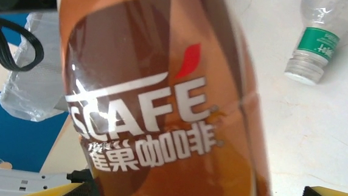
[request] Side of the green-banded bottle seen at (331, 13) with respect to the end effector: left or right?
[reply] The answer is right.
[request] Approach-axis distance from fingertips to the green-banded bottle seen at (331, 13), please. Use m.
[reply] The green-banded bottle seen at (331, 13) is 0.204m ahead.
